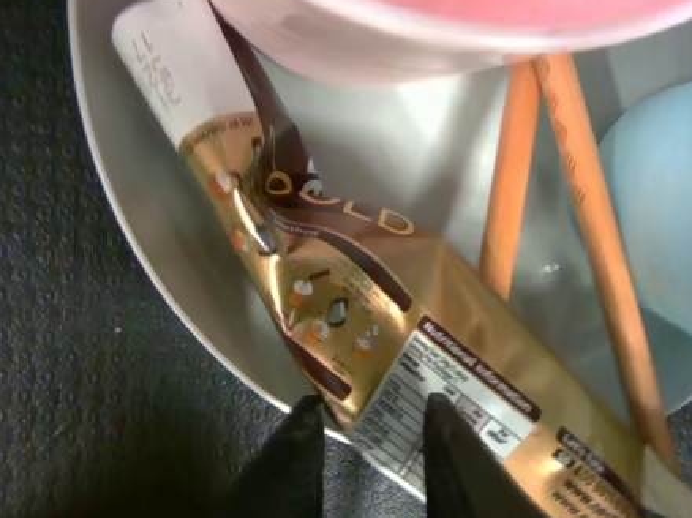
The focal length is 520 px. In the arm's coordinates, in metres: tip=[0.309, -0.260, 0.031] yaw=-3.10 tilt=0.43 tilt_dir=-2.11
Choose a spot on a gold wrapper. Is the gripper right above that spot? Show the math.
Gold wrapper: at (345, 296)
Going straight down, the gripper lands at: (373, 420)
Offset right in the picture ~ -0.006 m
Offset up in the picture ~ 0.023 m
Picture right, in the arm's axes = (cos(yaw), sin(yaw)) = (cos(-3.10), sin(-3.10)) = (-0.999, -0.042)
Picture up, in the arm's axes = (-sin(yaw), cos(yaw)) = (0.042, -0.999)
Move = offset right * picture right + offset up * picture up = -0.006 * (-0.999, -0.042) + 0.023 * (0.042, -0.999) = (0.007, -0.023) m
Target = tip + move = (0.309, -0.260) + (0.007, -0.023) = (0.316, -0.283) m
Distance to move = sqrt(0.007**2 + (-0.023)**2) = 0.024 m
Lined up (within 0.02 m)? 0.024 >= 0.02, so no
